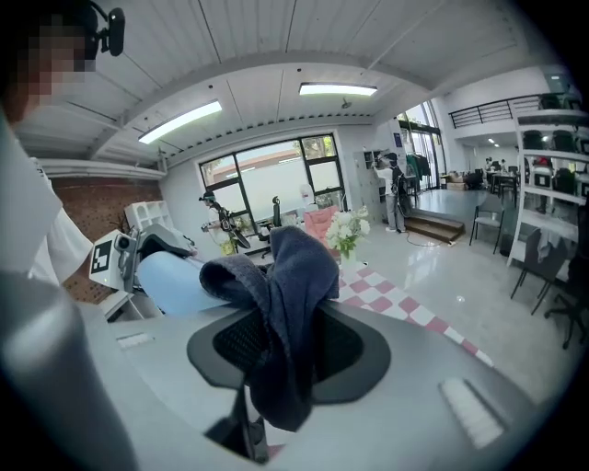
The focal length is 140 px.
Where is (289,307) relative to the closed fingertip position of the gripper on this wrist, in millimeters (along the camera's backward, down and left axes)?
(18, 0, -6)

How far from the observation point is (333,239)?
55.6 centimetres

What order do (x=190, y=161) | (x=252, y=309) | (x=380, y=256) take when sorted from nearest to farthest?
(x=252, y=309), (x=380, y=256), (x=190, y=161)

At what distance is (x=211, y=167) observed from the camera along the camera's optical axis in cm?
299.8

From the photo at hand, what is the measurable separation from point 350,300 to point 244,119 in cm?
327.9

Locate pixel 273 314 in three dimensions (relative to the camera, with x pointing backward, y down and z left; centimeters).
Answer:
(-8.7, 5.8, 1.2)

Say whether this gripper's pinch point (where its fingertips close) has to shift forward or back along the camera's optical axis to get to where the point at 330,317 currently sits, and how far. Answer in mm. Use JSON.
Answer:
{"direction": "back", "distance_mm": 31}

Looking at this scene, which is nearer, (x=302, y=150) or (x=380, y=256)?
(x=380, y=256)

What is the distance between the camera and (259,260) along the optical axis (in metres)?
2.948

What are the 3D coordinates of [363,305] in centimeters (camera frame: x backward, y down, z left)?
(-47.4, 29.6, -28.2)

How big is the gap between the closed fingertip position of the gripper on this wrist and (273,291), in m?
0.018

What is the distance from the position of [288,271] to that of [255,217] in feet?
11.326

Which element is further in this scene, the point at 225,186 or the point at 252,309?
the point at 225,186

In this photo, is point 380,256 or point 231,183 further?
point 231,183

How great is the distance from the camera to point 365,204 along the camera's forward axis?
297.8cm

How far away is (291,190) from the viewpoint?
3.395 m

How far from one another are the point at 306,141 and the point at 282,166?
34.36 inches

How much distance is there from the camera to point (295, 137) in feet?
10.009

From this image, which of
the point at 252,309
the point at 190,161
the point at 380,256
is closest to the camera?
the point at 252,309

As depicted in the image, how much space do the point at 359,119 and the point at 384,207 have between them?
2379 mm

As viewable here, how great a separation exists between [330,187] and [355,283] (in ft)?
10.804

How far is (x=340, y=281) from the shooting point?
0.656 m

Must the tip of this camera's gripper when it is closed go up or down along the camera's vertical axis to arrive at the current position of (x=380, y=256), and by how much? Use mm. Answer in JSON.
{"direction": "down", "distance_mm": 347}

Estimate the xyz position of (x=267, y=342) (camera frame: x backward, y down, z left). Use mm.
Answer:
(-93, 90, 19)

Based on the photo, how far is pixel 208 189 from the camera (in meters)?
3.098

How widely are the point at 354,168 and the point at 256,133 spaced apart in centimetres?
235.6

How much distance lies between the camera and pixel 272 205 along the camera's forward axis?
341.0 centimetres
